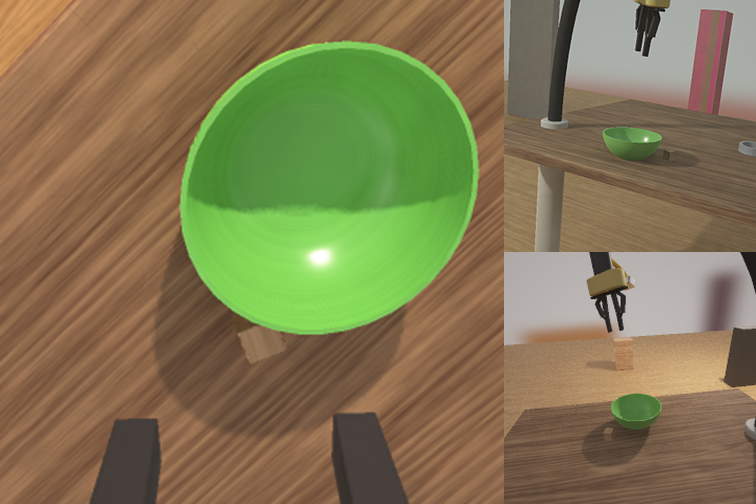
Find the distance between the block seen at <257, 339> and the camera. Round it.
46 centimeters
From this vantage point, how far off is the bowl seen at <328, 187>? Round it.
45 centimeters
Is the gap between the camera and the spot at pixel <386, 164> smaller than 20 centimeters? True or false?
false
